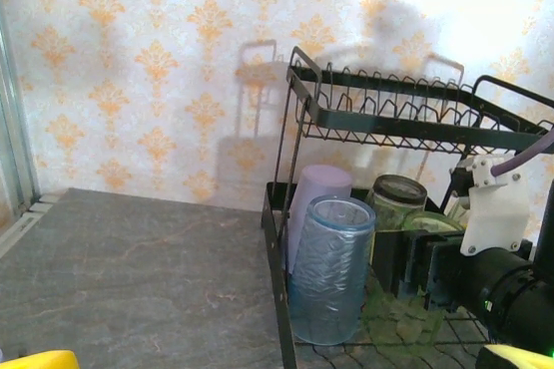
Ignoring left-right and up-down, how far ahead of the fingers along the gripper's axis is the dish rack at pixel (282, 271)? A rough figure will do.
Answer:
Approximately 0.30 m
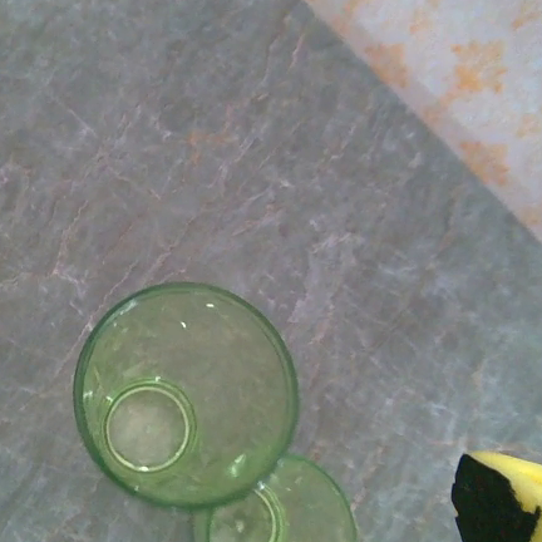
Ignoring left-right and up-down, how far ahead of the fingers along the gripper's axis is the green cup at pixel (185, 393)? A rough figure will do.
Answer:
Approximately 0.19 m
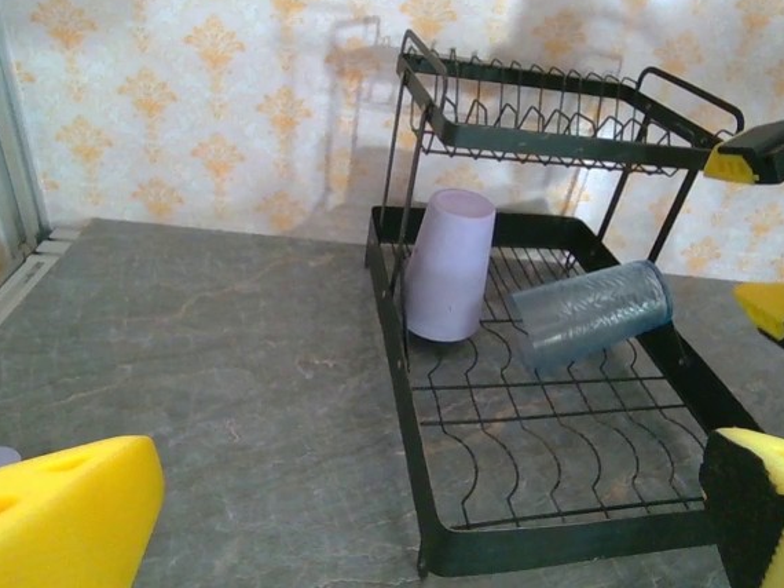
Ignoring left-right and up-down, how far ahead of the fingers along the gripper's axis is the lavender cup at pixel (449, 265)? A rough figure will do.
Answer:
Approximately 0.36 m
